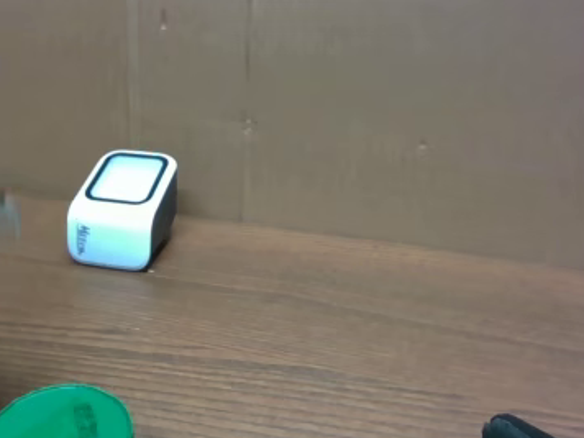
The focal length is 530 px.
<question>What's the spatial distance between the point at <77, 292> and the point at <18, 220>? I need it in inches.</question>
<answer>7.9 inches</answer>
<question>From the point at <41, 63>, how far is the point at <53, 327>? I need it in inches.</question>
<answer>14.4 inches</answer>
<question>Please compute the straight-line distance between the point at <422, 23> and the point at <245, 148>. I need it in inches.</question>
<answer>8.8 inches</answer>
